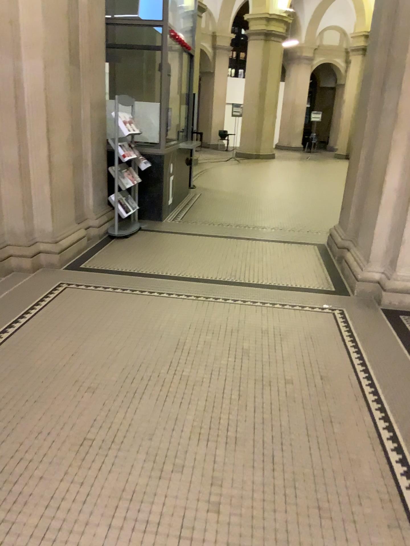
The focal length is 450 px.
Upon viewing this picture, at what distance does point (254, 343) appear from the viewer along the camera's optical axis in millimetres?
3105

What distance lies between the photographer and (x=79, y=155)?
486cm

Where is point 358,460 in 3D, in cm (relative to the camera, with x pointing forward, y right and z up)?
(208, 71, -89)

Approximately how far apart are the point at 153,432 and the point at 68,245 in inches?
111

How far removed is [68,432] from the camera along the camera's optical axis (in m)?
2.14

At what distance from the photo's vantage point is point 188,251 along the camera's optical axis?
4.94 meters

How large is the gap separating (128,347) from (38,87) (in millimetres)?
2416

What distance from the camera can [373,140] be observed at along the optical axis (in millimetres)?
4105

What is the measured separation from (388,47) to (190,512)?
4028 millimetres

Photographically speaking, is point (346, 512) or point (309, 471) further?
point (309, 471)

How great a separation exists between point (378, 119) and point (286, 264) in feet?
5.29

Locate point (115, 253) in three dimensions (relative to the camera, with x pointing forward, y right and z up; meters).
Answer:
(4.78, -0.94, 0.14)

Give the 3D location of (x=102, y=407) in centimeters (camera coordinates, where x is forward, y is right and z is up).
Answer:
(234, -52, -73)

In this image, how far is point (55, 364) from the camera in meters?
2.69

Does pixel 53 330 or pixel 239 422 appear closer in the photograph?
pixel 239 422

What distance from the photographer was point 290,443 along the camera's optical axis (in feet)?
7.07

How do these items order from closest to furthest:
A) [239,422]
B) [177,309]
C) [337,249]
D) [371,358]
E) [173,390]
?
1. [239,422]
2. [173,390]
3. [371,358]
4. [177,309]
5. [337,249]

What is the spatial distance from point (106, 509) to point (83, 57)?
4.46 metres

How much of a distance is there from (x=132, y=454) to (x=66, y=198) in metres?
3.06

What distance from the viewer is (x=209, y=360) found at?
9.37 ft

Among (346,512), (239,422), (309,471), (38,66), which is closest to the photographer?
(346,512)

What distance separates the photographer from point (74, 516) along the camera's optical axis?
1.71 m

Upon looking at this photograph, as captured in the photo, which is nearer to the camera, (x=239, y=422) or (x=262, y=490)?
(x=262, y=490)
